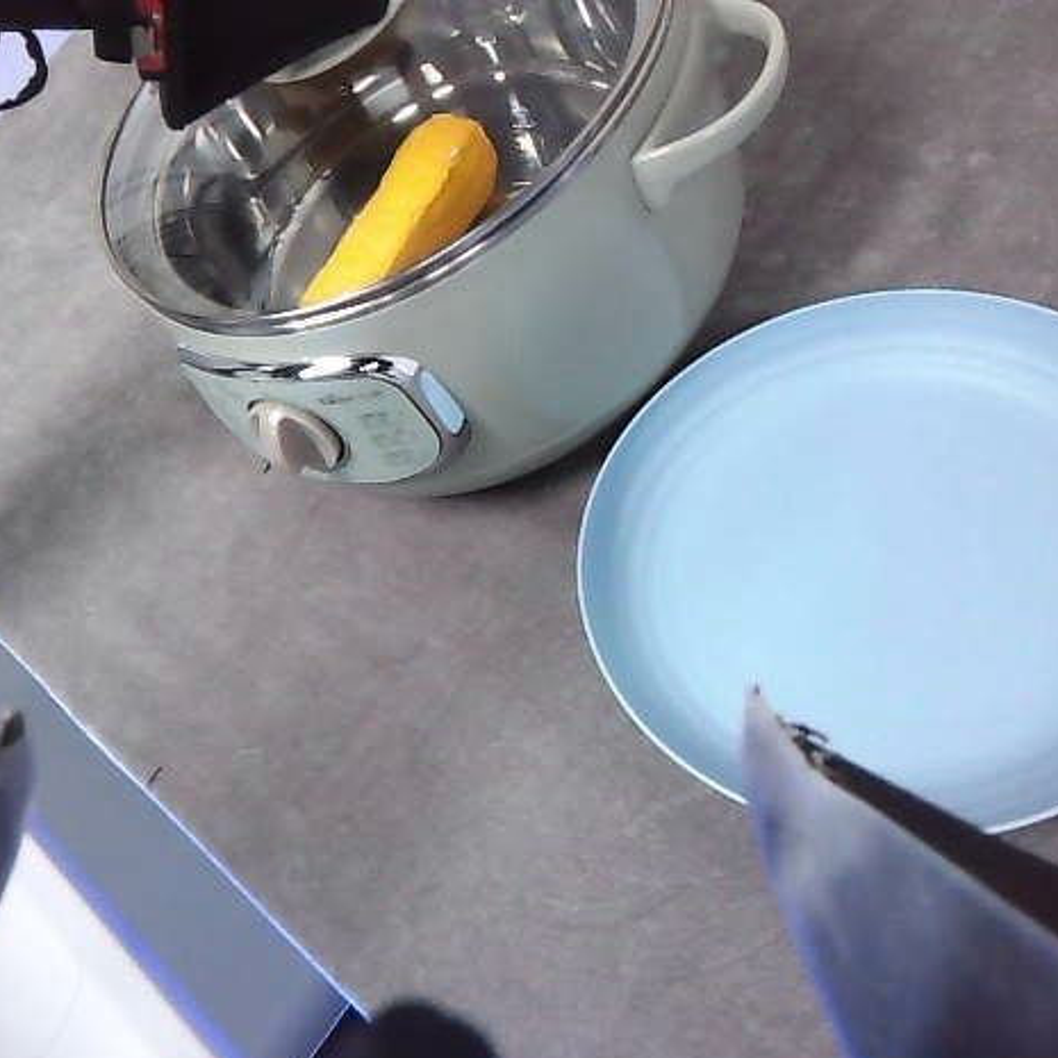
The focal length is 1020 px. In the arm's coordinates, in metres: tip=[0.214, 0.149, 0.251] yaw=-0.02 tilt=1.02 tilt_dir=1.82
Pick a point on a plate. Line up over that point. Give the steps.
Plate: pixel (849, 513)
Going straight down, the gripper lands at: (690, 1029)
Error right in the image: about 0.084 m
Error up in the image: about 0.162 m
Image right, in the arm's axes = (cos(yaw), sin(yaw)) = (cos(-0.02), sin(-0.02)) = (1.000, -0.020)
Image up, in the arm's axes = (-sin(yaw), cos(yaw)) = (0.020, 1.000)
Move = error right * image right + error up * image up = 0.084 * (1.000, -0.020) + 0.162 * (0.020, 1.000) = (0.087, 0.160) m
New position = tip + move = (0.214, 0.149) + (0.087, 0.160) = (0.301, 0.309) m
Length of the move = sqrt(0.087^2 + 0.160^2) = 0.182 m
Lined up to begin with (within 0.02 m)? 0.182 >= 0.02, so no
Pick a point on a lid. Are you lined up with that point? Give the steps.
Lid: pixel (228, 210)
Going straight down, the gripper lands at: (690, 1029)
Error right in the image: about -0.142 m
Error up in the image: about 0.336 m
Image right, in the arm's axes = (cos(yaw), sin(yaw)) = (cos(-0.02), sin(-0.02)) = (1.000, -0.020)
Image up, in the arm's axes = (-sin(yaw), cos(yaw)) = (0.020, 1.000)
Move = error right * image right + error up * image up = -0.142 * (1.000, -0.020) + 0.336 * (0.020, 1.000) = (-0.135, 0.339) m
New position = tip + move = (0.214, 0.149) + (-0.135, 0.339) = (0.079, 0.488) m
Length of the move = sqrt((-0.135)^2 + 0.339^2) = 0.365 m
Lined up (within 0.02 m)? 0.365 >= 0.02, so no
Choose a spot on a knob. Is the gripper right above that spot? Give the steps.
Knob: pixel (299, 442)
Going straight down, the gripper lands at: (690, 1029)
Error right in the image: about -0.103 m
Error up in the image: about 0.197 m
Image right, in the arm's axes = (cos(yaw), sin(yaw)) = (cos(-0.02), sin(-0.02)) = (1.000, -0.020)
Image up, in the arm's axes = (-sin(yaw), cos(yaw)) = (0.020, 1.000)
Move = error right * image right + error up * image up = -0.103 * (1.000, -0.020) + 0.197 * (0.020, 1.000) = (-0.099, 0.199) m
New position = tip + move = (0.214, 0.149) + (-0.099, 0.199) = (0.115, 0.348) m
Length of the move = sqrt((-0.099)^2 + 0.199^2) = 0.222 m
Lined up (within 0.02 m)? 0.222 >= 0.02, so no
